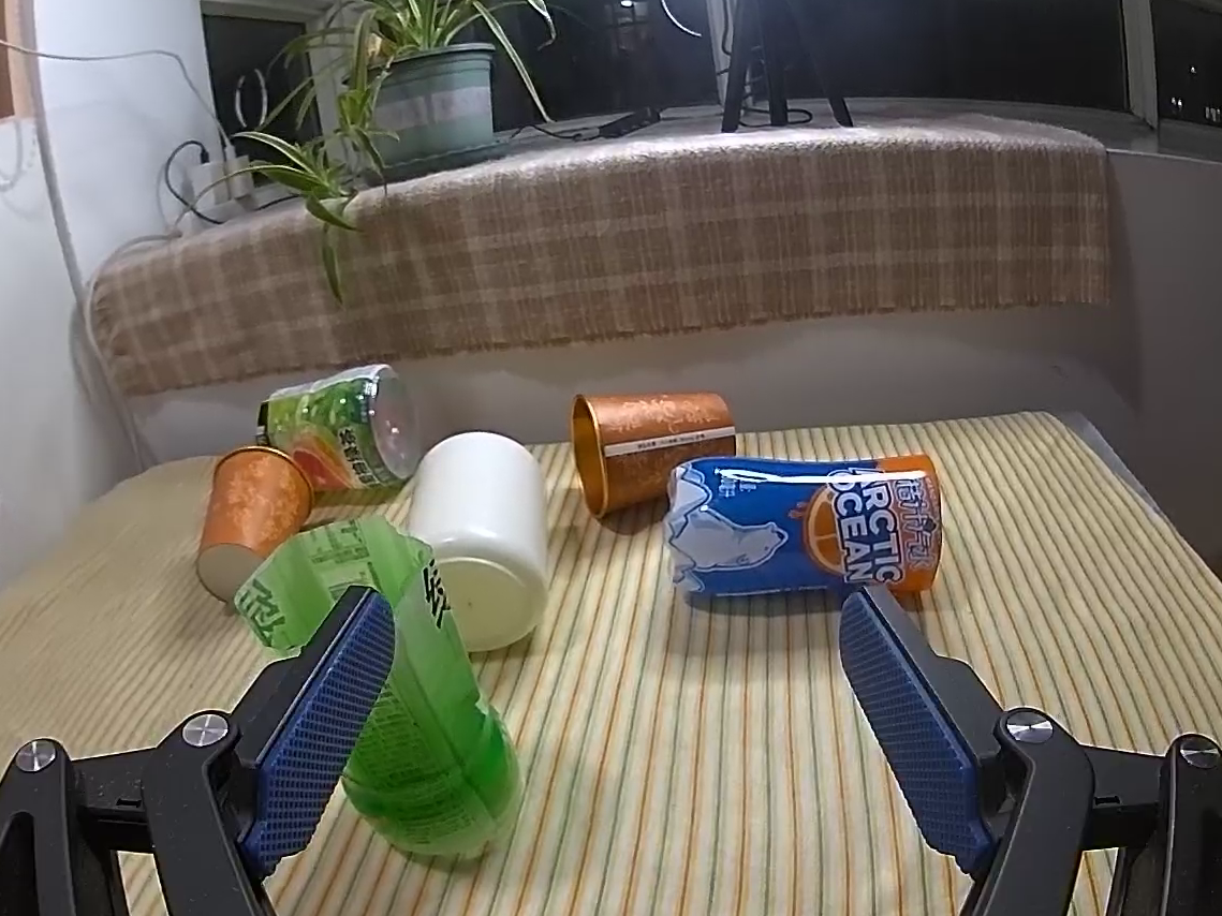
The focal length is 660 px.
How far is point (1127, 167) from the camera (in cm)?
36.7
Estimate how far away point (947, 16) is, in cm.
95.9
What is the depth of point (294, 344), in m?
0.51
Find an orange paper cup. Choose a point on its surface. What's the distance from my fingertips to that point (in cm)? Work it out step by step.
Where the fingertips would meet: at (623, 597), depth ≈ 12.9 cm
Orange paper cup: at (627, 440), depth ≈ 35.6 cm
Ahead = object depth − fingertip depth = 35.6 − 12.9 = 22.7 cm
Right of the fingertips ≈ 0.4 cm
Down from the fingertips ≈ -2.3 cm
Distance = √(ahead² + right² + down²) = √(22.7² + 0.4² + (-2.3)²) = 22.8 cm
